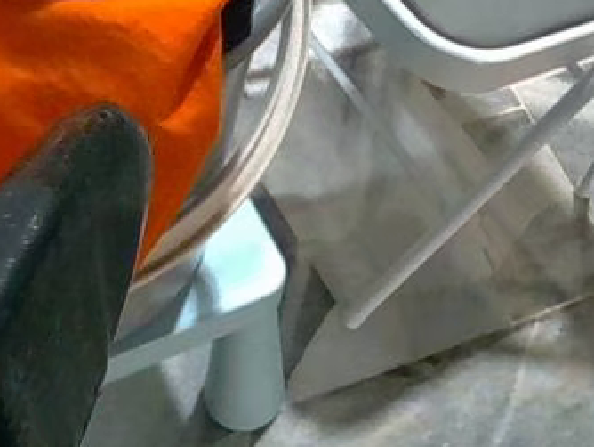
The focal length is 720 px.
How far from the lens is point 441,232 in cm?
76.5

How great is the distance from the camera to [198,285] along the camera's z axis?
583mm

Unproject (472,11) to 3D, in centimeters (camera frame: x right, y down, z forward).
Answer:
(14.6, -17.5, 57.5)

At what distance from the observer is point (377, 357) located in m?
0.882

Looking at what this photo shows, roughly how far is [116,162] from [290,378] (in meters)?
0.789

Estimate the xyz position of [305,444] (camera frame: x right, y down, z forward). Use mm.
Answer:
(10, 241, 819)

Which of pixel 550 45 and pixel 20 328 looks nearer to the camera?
pixel 20 328

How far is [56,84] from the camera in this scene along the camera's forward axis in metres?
0.220

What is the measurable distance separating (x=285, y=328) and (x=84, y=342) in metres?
0.816

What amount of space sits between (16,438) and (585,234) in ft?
3.428

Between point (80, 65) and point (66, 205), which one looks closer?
point (66, 205)

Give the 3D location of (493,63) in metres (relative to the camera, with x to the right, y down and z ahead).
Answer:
(0.156, -0.127, 0.553)

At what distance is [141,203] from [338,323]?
31.85 inches

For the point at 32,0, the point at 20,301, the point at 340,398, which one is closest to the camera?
the point at 20,301

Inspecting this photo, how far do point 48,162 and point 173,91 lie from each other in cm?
15.6

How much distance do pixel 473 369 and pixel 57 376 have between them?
0.865m

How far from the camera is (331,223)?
971mm

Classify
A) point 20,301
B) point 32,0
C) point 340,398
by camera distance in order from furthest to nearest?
point 340,398, point 32,0, point 20,301

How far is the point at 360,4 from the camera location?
23.60 inches

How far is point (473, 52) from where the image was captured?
553mm

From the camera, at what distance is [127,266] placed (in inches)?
3.82

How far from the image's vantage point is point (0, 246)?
0.219 ft

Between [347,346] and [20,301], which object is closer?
[20,301]
